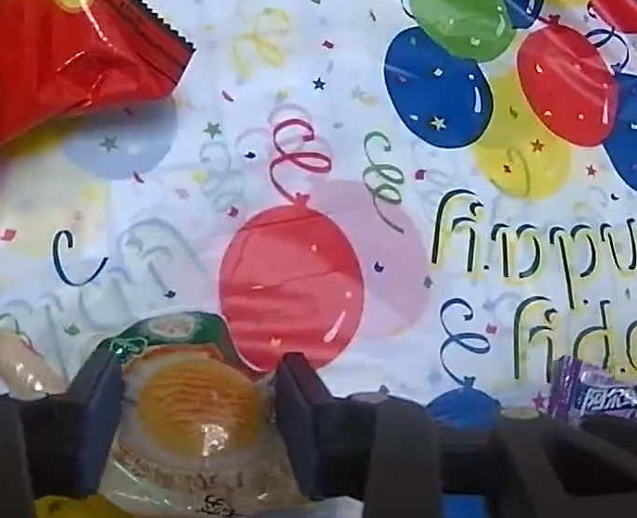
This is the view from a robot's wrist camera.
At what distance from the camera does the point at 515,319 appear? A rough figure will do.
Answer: 22 centimeters.
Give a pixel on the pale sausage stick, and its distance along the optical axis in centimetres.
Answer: 23,364, 18 centimeters
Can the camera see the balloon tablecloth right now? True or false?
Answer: True.
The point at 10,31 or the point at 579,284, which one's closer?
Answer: The point at 10,31.
